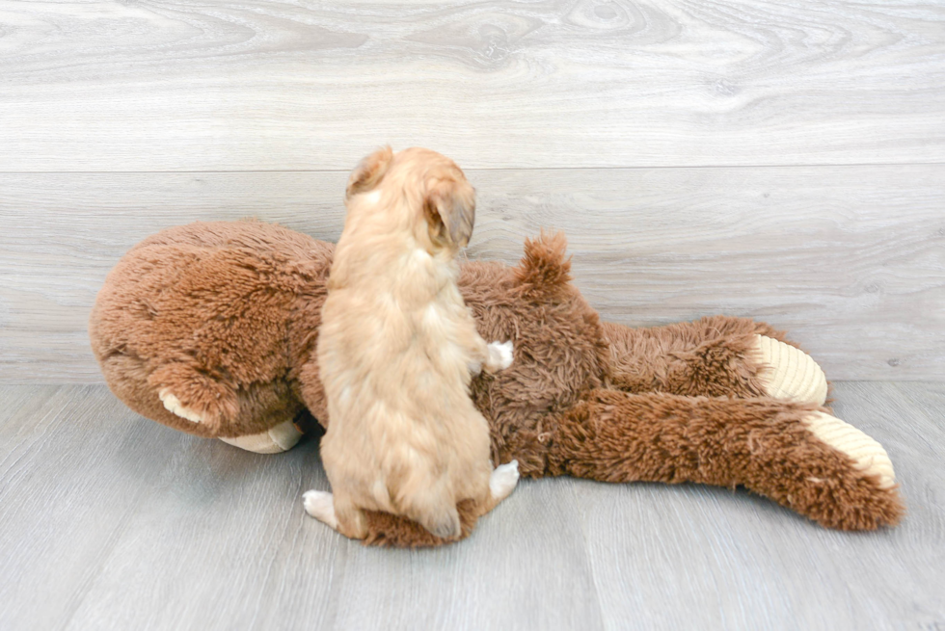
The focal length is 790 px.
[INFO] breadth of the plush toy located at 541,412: 21.0 centimetres
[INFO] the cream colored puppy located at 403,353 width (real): 11.8 centimetres
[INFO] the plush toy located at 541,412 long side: 57.3 centimetres
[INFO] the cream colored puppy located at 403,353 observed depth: 48.8 centimetres
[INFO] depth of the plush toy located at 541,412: 58.1 centimetres
